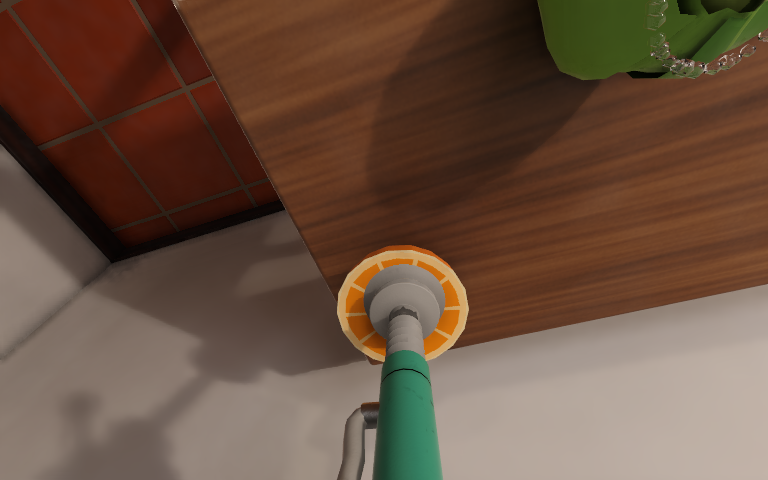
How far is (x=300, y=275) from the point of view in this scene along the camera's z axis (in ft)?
2.144

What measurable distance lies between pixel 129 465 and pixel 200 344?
187 millimetres

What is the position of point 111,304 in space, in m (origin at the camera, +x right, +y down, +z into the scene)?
(-0.663, 0.157, 0.830)

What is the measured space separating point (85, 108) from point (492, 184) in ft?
3.786

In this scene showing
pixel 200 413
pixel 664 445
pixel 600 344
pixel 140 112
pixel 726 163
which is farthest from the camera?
pixel 140 112

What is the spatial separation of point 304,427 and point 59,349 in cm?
69.3

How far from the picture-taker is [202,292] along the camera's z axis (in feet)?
2.386

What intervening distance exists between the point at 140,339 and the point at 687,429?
2.633 ft

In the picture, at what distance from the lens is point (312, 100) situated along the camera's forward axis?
0.582ft

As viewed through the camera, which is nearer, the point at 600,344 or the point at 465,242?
the point at 465,242

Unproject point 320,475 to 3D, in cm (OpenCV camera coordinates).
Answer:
(-6.2, 23.0, 33.2)

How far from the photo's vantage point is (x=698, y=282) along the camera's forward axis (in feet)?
0.777

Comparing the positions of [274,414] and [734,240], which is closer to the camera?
[734,240]

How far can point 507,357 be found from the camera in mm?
371

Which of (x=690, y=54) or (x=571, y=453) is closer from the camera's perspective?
(x=690, y=54)

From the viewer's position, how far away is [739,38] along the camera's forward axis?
0.109m

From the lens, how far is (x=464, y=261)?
0.230 m

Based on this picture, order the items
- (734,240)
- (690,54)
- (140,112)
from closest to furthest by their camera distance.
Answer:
(690,54) < (734,240) < (140,112)

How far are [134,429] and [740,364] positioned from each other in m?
0.685

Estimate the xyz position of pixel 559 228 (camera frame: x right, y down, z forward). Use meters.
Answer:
(0.111, -0.007, 0.216)

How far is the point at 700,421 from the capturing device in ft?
0.888

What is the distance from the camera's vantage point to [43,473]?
1.481 ft

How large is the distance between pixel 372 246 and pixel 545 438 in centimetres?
23.5
